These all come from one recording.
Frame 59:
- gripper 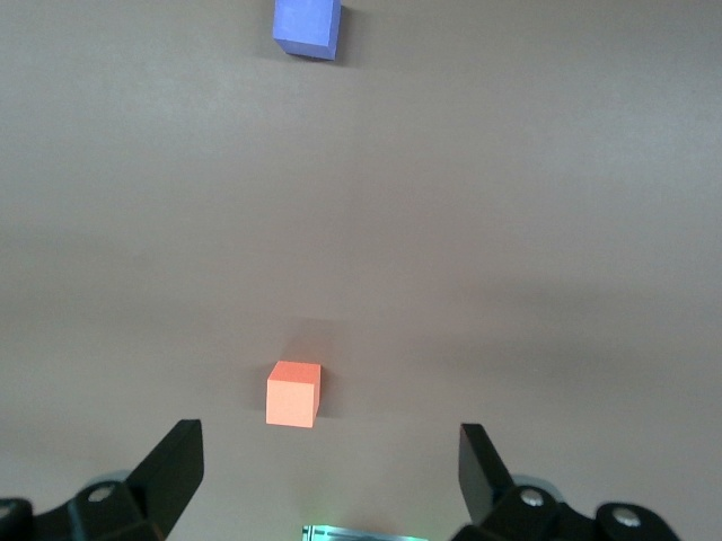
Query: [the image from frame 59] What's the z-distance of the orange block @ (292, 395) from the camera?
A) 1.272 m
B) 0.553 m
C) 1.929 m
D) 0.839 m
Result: B
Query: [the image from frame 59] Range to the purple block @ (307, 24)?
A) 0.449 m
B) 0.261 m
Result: A
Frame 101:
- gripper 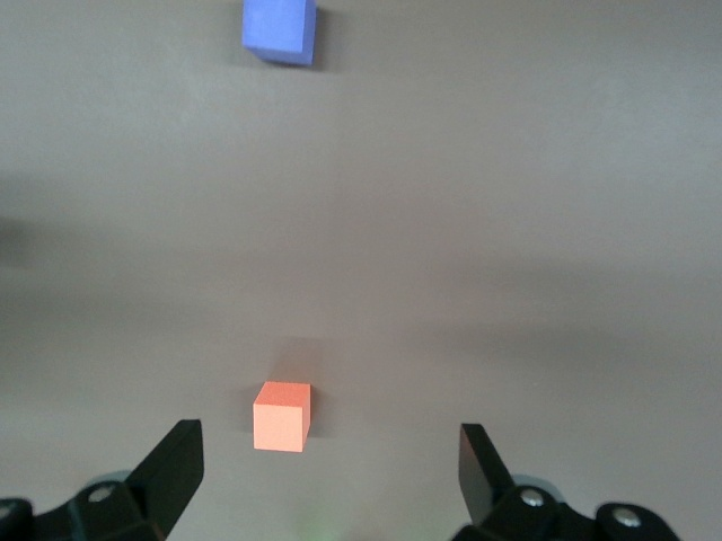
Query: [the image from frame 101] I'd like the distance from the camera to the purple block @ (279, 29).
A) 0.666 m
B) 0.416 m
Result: B
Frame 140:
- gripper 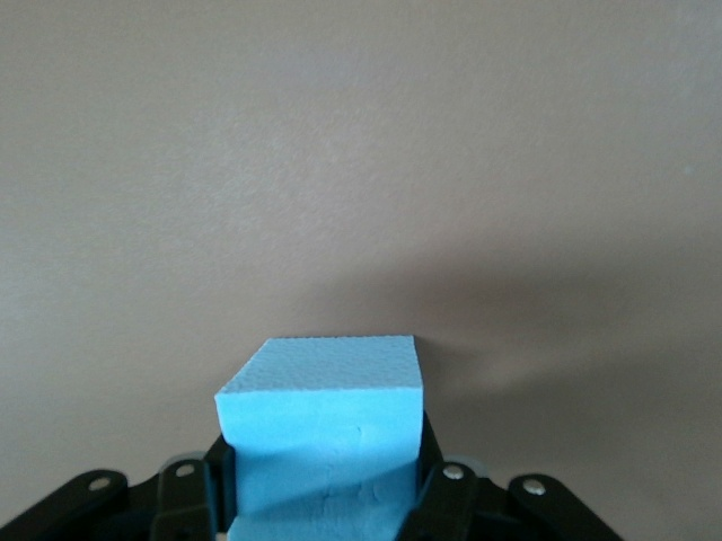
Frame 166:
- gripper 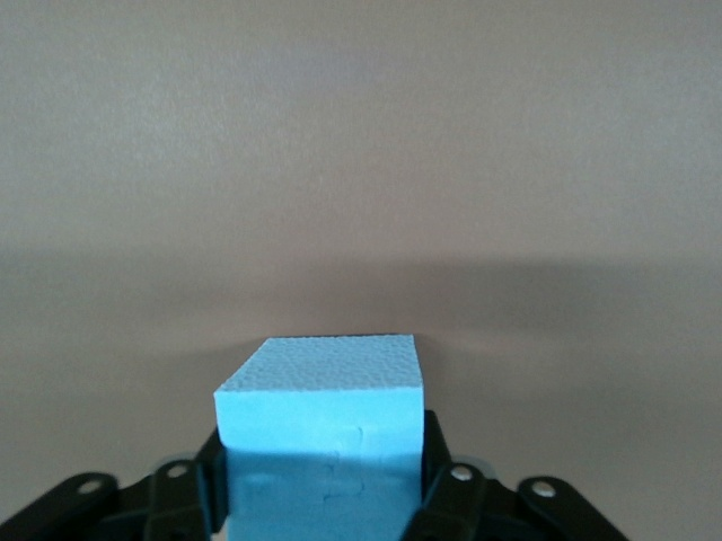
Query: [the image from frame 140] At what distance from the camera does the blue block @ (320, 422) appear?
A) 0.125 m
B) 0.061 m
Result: A
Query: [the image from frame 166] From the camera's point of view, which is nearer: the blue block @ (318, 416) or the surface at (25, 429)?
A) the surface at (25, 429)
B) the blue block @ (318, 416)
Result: B
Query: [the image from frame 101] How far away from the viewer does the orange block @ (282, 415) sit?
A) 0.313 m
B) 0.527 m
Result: B
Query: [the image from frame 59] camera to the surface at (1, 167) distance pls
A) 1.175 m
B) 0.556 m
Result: B
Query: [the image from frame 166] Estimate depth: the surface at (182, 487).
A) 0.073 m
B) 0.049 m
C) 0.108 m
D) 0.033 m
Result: C
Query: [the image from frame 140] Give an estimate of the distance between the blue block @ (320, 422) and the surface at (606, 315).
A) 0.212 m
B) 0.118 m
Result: B
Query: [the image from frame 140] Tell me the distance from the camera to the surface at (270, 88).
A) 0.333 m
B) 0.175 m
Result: B
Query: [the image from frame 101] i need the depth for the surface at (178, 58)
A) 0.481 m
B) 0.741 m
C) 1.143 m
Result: A
